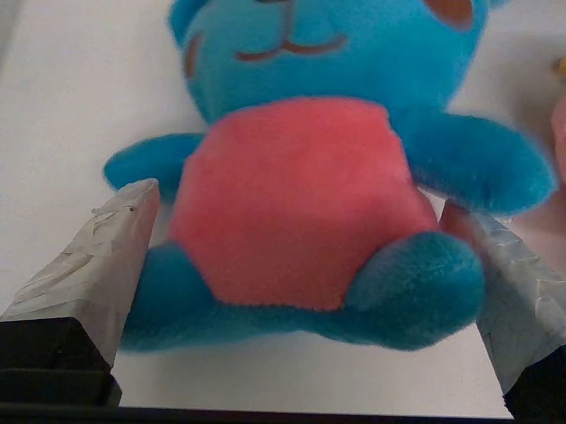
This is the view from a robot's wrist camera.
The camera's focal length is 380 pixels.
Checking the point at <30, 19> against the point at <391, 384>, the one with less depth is the point at <391, 384>.
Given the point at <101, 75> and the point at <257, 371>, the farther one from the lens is the point at <101, 75>.
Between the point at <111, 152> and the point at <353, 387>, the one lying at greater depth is the point at <111, 152>.
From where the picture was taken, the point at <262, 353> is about 15.7 centimetres away.
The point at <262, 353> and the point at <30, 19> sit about 22.1 centimetres from each other.
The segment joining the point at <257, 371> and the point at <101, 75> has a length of 16.8 centimetres.
